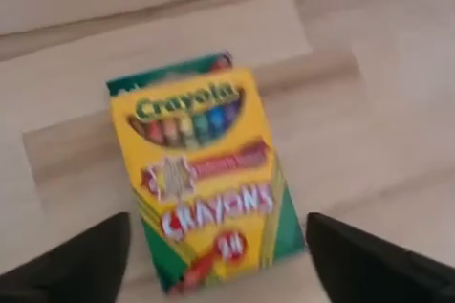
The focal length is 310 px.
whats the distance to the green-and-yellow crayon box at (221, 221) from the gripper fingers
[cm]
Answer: 3.1 cm
